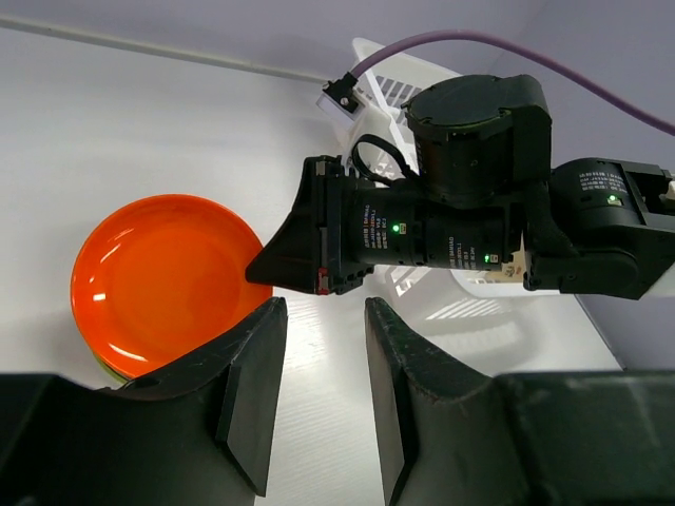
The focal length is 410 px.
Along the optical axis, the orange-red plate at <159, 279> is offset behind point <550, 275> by 8.4 centimeters.
